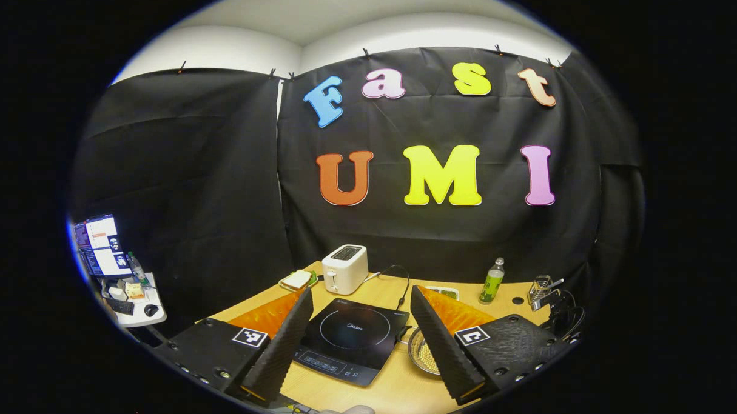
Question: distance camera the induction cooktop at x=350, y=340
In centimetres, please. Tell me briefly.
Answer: The depth of the induction cooktop at x=350, y=340 is 37.4 centimetres.

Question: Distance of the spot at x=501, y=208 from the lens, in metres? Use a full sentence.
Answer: The distance from the camera to the spot at x=501, y=208 is 0.684 metres.

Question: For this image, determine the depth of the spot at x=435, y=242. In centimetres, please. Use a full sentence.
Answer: From where the picture was taken, the spot at x=435, y=242 is about 81.5 centimetres away.

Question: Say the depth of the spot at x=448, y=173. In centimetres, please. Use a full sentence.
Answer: From the viewpoint of this photo, the spot at x=448, y=173 is 76.8 centimetres away.

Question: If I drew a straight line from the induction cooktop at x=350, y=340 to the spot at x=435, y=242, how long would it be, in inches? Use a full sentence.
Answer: Measured point to point, the induction cooktop at x=350, y=340 and the spot at x=435, y=242 are 23.4 inches apart.

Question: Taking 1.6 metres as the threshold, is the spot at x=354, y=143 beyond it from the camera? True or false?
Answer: false

